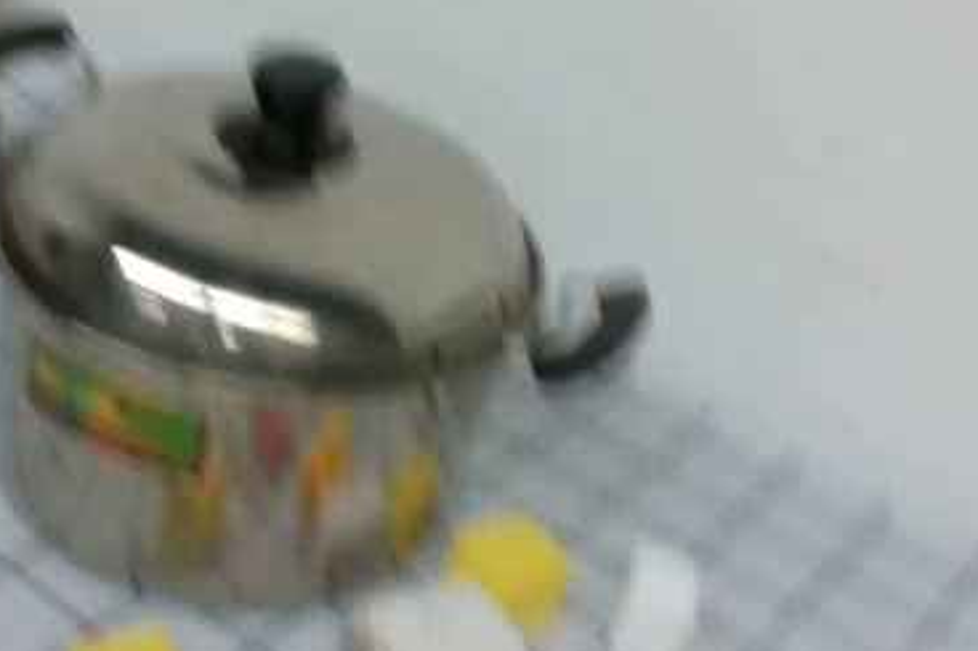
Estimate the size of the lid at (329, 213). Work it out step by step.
True span ≈ 20.0 cm
Opposite edges: (1, 213), (514, 213)
Span in pixels = 514 - 1 = 513 px
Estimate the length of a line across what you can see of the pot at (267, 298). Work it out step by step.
True span ≈ 22.0 cm
Opposite edges: (40, 528), (364, 96)
Span in pixels = √((364 - 40)² + (528 - 96)²) = 540 px
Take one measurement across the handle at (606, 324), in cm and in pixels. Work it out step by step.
True span ≈ 5.6 cm
Opposite edges: (540, 381), (647, 290)
Span in pixels = √((647 - 540)² + (381 - 290)²) = 140 px
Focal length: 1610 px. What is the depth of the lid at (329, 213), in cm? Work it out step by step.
Distance from the camera = focal length · true span / span in pixels = 1610 · 20.0 / 513 = 62.8 cm
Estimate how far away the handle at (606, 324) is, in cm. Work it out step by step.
Distance from the camera = focal length · true span / span in pixels = 1610 · 5.6 / 140 = 64.4 cm
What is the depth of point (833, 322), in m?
0.788
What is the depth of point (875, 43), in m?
0.721
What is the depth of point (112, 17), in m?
1.016
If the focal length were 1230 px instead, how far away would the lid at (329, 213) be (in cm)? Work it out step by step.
Distance from the camera = focal length · true span / span in pixels = 1230 · 20.0 / 513 = 48.0 cm
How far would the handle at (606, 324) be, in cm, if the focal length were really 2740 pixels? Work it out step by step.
Distance from the camera = focal length · true span / span in pixels = 2740 · 5.6 / 140 = 109.6 cm
